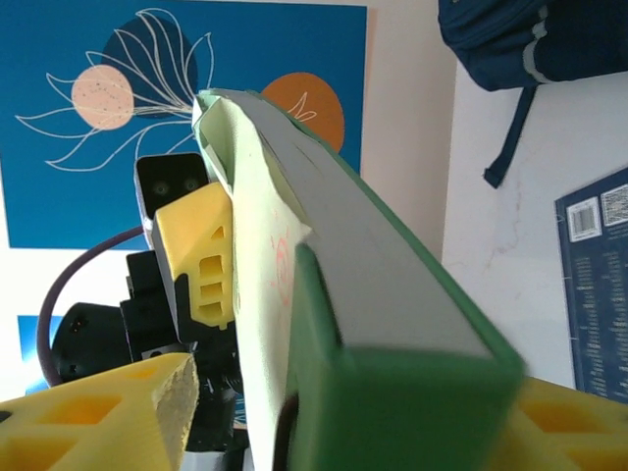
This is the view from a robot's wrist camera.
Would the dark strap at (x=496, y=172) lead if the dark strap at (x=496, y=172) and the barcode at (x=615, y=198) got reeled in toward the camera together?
No.
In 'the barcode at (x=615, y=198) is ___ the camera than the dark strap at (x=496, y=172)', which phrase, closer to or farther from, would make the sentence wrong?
Farther from.
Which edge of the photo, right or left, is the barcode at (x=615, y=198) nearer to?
Right.
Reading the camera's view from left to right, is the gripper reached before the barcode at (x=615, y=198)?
Yes.
